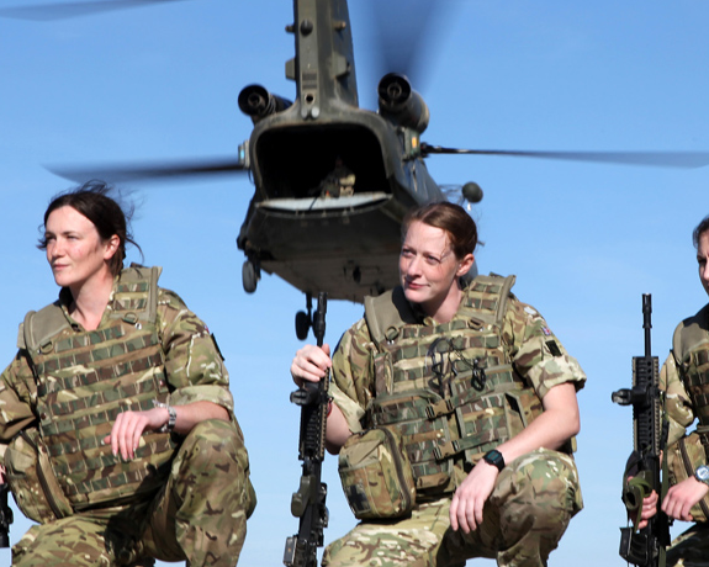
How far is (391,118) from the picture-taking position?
11.8m

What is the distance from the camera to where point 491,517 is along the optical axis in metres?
4.66

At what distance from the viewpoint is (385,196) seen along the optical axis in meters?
11.3

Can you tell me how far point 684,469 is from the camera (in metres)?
5.28

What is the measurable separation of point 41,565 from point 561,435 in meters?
2.04

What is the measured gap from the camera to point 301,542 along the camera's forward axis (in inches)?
182

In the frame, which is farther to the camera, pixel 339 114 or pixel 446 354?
pixel 339 114

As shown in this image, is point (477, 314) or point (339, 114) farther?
point (339, 114)

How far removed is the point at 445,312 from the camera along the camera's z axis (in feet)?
16.9

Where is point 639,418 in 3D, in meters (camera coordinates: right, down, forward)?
(1.10, 0.52, 4.84)

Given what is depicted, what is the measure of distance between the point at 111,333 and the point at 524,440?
175 centimetres

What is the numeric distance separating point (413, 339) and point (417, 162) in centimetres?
707

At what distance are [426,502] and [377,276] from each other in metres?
7.07

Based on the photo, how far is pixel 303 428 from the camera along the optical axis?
479cm

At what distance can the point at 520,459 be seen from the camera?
4.58m

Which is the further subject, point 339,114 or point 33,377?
point 339,114

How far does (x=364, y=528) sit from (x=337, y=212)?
22.0 ft

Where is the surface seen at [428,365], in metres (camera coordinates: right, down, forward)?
(0.30, 0.33, 5.05)

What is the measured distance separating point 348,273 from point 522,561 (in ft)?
24.7

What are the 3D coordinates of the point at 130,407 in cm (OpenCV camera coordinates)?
(-90, 50, 513)

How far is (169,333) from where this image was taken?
16.9 feet
